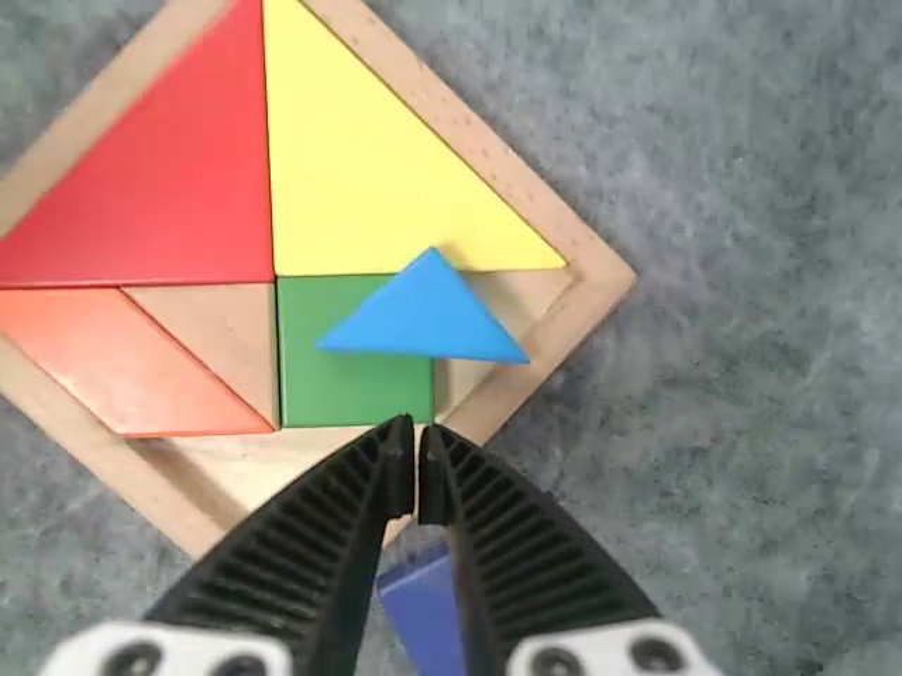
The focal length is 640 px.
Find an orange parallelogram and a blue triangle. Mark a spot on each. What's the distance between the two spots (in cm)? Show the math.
Orange parallelogram: at (113, 359), depth ≈ 15.0 cm
Blue triangle: at (422, 316), depth ≈ 14.2 cm
Gap across the image ≈ 7.3 cm
Depth gap = 15.0 - 14.2 = 0.8 cm
Straight-line distance = sqrt(gap across the image^2 + depth gap^2) = sqrt(7.3^2 + 0.8^2) = 7.3 cm
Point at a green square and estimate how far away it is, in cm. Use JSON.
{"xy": [353, 379], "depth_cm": 15.1}
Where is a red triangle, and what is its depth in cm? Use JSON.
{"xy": [155, 185], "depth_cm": 14.8}
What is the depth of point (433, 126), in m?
0.15
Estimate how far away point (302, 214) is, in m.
0.15
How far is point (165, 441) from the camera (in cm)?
15.9
